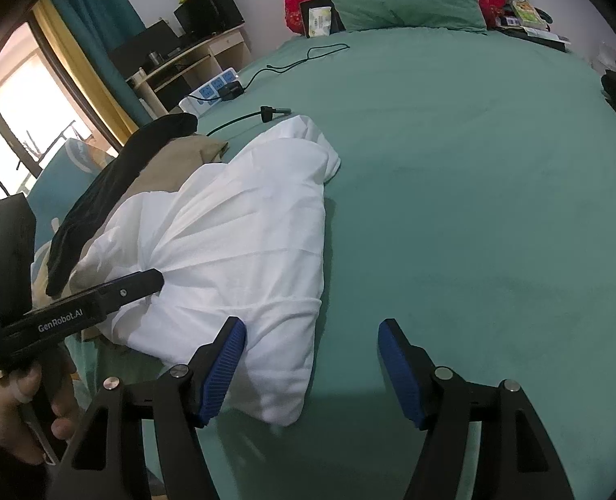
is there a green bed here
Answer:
yes
